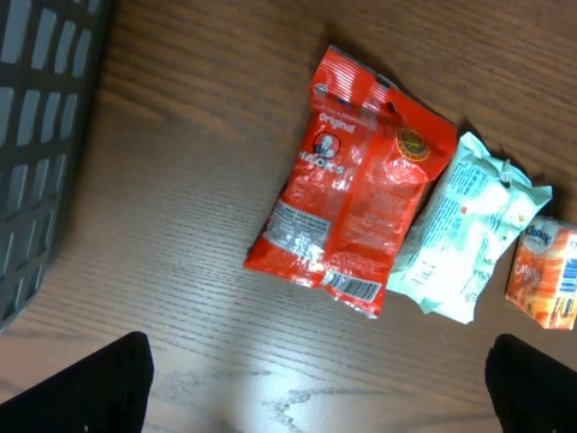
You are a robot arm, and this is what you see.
The snack bag at x=379, y=143: how do the jaws need to move on all three axes to get there, in millimeters? Answer in JSON. Positive means right and down and forward. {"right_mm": 42, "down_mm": -2, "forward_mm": 182}
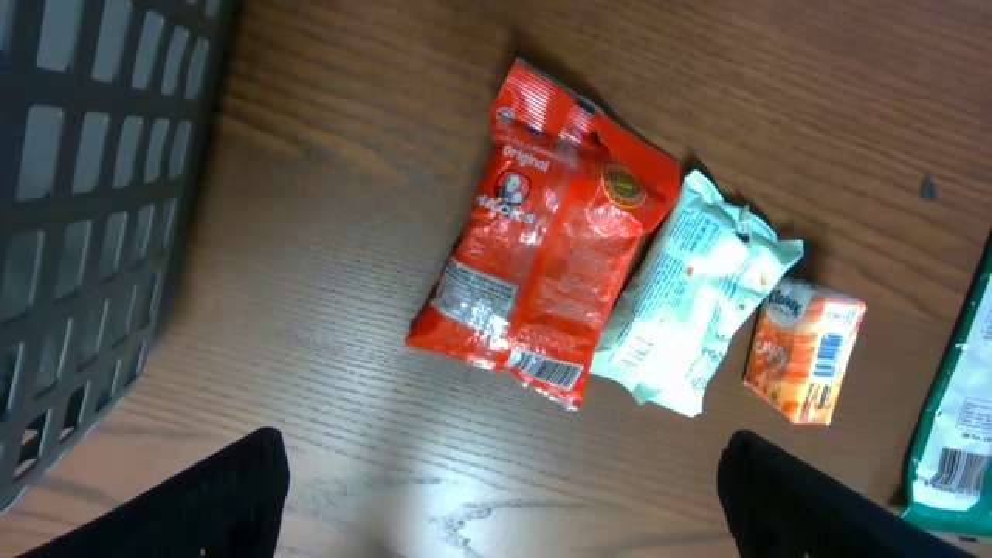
The red snack bag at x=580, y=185: how do the jaws need to move on all three axes to get there, in millimeters? Answer in JSON. Use signs: + is right and down and forward. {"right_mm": 42, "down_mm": -2, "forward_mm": 182}
